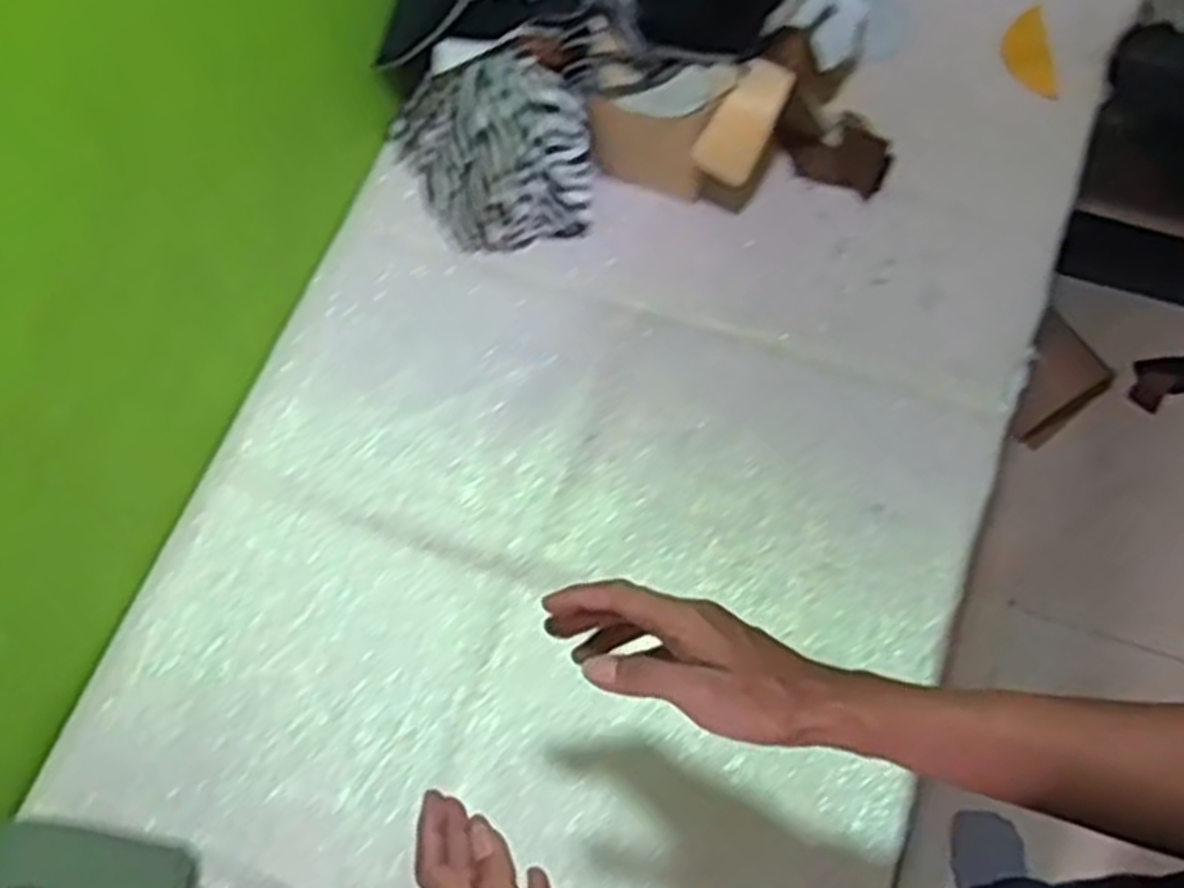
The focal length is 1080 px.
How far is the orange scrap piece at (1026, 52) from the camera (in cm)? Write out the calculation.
Endpoints: (1029, 7), (1051, 100)
Actual size ~ 9.2 cm
Apparent size = sqrt((1051 - 1029)**2 + (100 - 7)**2) = 96 px
Distance from the camera = focal length * actual size / apparent size = 1080 * 9.2 / 96 = 103.5 cm
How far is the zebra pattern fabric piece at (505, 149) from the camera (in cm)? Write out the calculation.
Endpoints: (494, 49), (492, 253)
Actual size ~ 17.8 cm
Apparent size = sqrt((494 - 492)**2 + (253 - 49)**2) = 204 px
Distance from the camera = focal length * actual size / apparent size = 1080 * 17.8 / 204 = 94.2 cm
